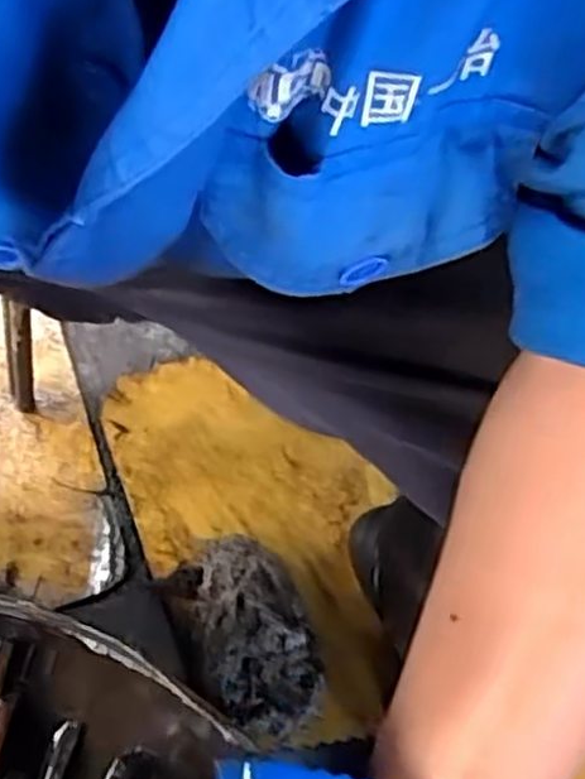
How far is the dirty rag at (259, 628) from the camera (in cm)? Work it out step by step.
Opposite edges: (254, 539), (266, 744)
Real span: about 19.2 cm
Span in pixels = sqrt((266 - 254)^2 + (744 - 539)^2) = 205 px
Focal length: about 860 px
Distance from the camera = focal length * real span / span in pixels = 860 * 19.2 / 205 = 80.5 cm
